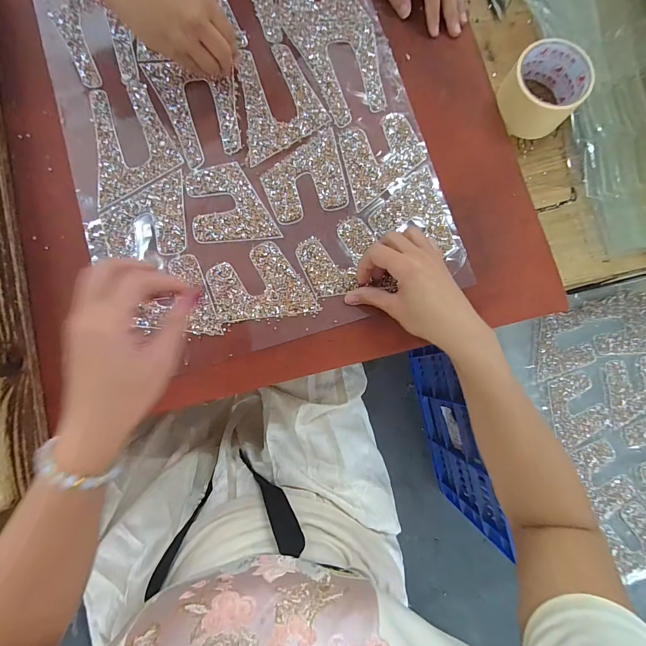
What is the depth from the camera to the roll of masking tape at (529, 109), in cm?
39.0
